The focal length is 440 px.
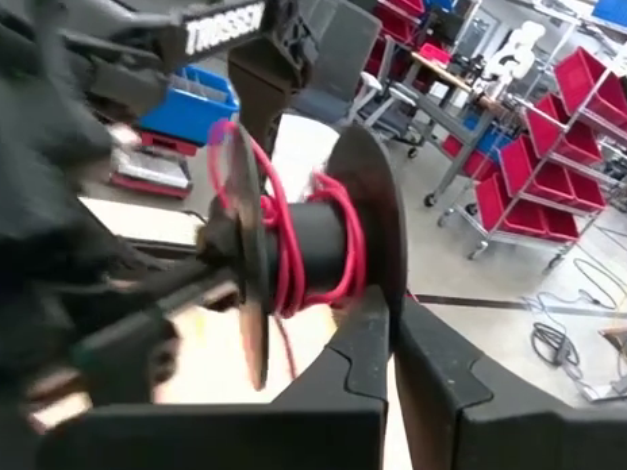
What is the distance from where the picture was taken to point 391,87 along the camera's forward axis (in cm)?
353.0

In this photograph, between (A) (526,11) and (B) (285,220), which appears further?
(A) (526,11)

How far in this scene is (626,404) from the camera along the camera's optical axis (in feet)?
7.904

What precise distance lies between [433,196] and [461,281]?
1024mm

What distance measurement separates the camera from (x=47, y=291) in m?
0.126

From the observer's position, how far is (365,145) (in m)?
0.125

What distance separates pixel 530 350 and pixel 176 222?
2388 millimetres

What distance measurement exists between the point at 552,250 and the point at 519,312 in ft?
4.681

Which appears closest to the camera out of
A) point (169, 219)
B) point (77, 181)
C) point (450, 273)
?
point (77, 181)

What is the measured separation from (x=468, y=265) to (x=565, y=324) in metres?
0.788

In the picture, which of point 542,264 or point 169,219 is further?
point 542,264

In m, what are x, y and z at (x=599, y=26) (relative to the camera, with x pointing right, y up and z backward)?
(1.900, 1.391, -2.737)

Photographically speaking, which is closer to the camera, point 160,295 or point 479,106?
point 160,295

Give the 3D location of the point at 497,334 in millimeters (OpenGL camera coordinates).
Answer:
(1088, -585, -2484)

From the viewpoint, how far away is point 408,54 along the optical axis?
3.998 metres

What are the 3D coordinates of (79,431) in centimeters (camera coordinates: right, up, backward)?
(-1.8, -1.5, -3.5)

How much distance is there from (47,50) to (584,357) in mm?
3224

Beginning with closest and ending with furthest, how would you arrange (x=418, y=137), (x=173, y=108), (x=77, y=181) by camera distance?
(x=77, y=181), (x=173, y=108), (x=418, y=137)

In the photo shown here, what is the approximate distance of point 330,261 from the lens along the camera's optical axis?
12.7cm

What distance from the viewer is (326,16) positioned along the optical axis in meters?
2.907

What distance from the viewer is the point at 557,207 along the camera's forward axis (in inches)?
130.93

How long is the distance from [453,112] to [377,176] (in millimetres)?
3977

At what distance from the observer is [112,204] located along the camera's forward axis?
741 millimetres
